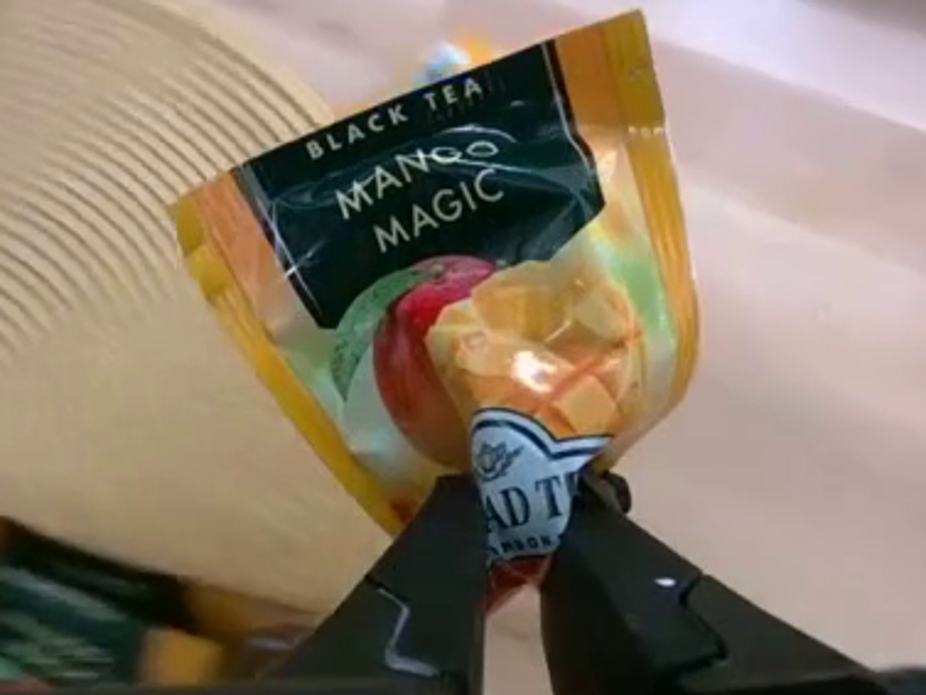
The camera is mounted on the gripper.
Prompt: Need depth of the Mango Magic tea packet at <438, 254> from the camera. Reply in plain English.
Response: The distance between the lens and the Mango Magic tea packet at <438, 254> is 115 millimeters.

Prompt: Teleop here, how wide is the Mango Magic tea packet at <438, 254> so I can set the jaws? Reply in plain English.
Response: The real width of the Mango Magic tea packet at <438, 254> is roughly 62 millimeters.

